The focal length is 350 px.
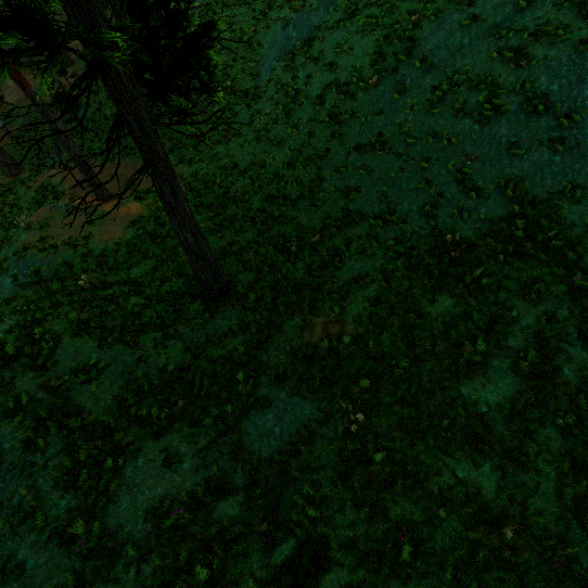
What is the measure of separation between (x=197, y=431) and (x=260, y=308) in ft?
14.7

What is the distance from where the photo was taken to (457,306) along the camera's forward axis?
28.0ft

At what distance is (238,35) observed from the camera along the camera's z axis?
24314 mm

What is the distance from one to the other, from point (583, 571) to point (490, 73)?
13.0 m

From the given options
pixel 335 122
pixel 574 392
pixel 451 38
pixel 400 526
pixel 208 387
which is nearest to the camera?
pixel 400 526

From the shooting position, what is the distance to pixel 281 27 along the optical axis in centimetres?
2202

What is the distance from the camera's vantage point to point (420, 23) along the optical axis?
14.6 metres

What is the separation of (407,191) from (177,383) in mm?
9493

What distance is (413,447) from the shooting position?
6462mm

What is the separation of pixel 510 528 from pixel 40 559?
7798mm

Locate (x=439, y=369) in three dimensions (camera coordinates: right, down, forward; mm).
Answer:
(3253, 1688, 7472)

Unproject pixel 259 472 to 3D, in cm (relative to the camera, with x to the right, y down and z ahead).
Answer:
(-70, 378, 722)

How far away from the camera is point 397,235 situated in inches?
438

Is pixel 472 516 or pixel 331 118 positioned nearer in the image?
pixel 472 516

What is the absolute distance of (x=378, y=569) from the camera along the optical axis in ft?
17.3

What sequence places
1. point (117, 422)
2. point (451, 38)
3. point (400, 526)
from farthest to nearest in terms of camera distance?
point (451, 38)
point (117, 422)
point (400, 526)

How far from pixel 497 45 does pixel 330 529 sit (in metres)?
14.5

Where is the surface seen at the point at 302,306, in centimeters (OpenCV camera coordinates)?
(28, 42, 1084)

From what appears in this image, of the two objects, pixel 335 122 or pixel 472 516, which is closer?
pixel 472 516

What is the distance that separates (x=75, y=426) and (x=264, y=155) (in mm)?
13888

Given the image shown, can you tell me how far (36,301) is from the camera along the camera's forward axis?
14.0m

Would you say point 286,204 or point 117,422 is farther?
point 286,204

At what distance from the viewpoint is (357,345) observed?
8.74 m
